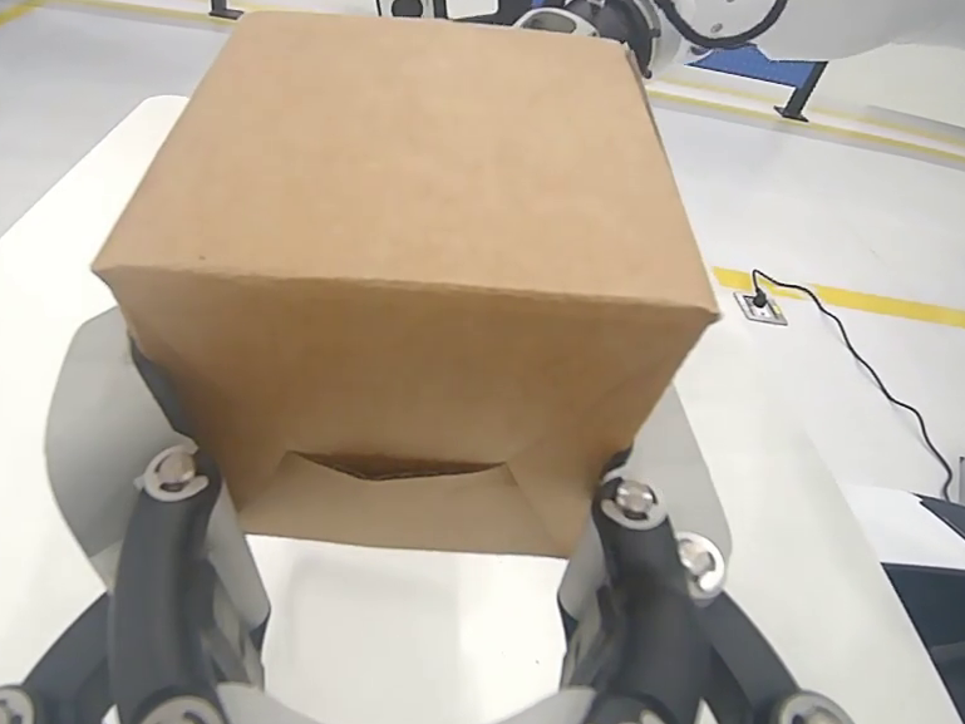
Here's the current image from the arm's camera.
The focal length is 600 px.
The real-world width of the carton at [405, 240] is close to 81 mm.
